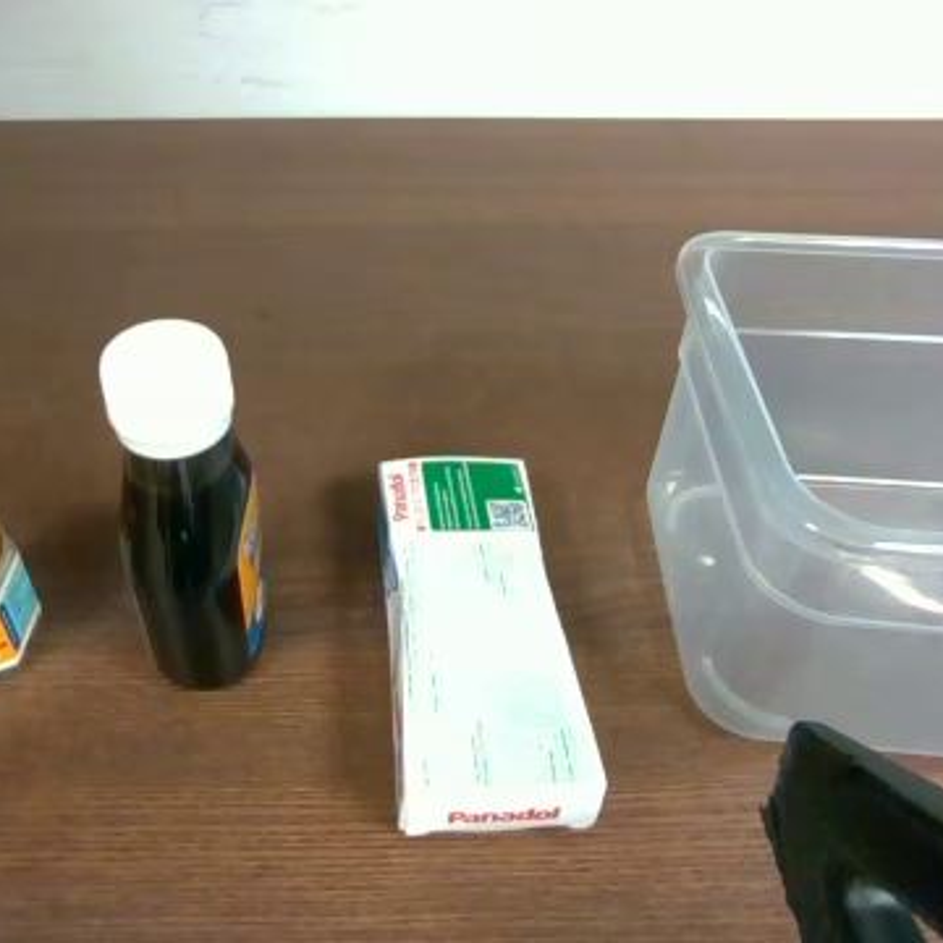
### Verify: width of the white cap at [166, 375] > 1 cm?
Yes

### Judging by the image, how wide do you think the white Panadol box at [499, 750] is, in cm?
4.9

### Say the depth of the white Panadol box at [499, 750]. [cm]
22.0

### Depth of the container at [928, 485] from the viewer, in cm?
32.6

